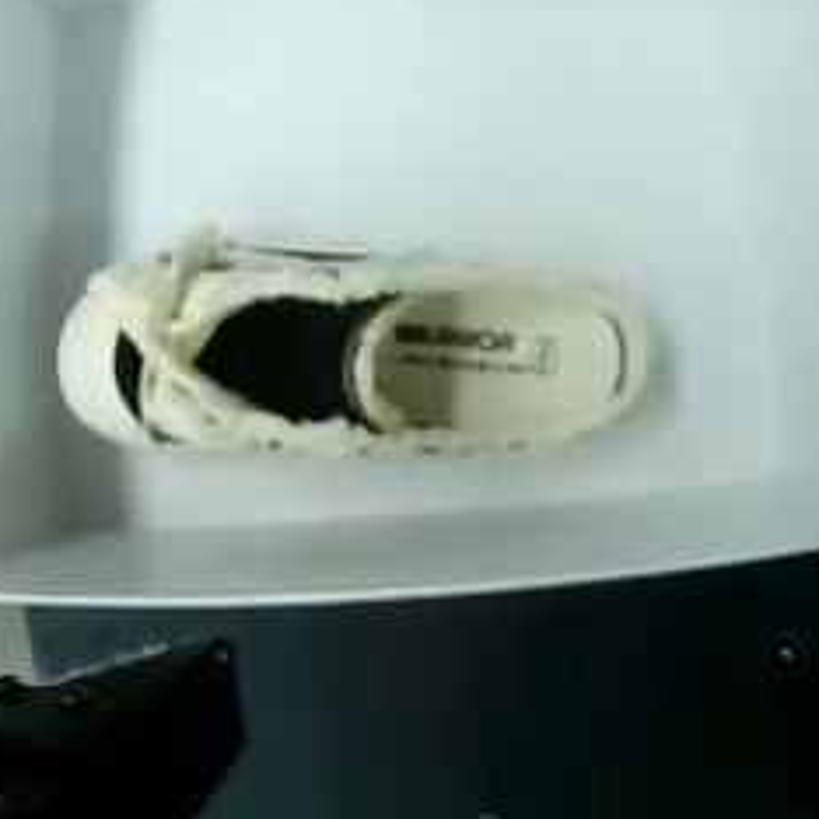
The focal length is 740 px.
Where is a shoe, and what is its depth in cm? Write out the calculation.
Position in the image: (211, 341)
Endpoints: (345, 457), (361, 258)
Span in pixels = √((361 − 345)² + (457 − 258)²) = 200 px
True span ≈ 7.0 cm
Distance = focal length × true span ÷ span in pixels = 740 × 7.0 ÷ 200 = 25.9 cm
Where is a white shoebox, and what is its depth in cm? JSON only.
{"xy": [537, 15], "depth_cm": 33.9}
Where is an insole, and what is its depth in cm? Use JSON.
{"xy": [491, 358], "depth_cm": 31.7}
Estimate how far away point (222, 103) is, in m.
0.336
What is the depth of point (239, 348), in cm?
28.5
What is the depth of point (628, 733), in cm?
34.7
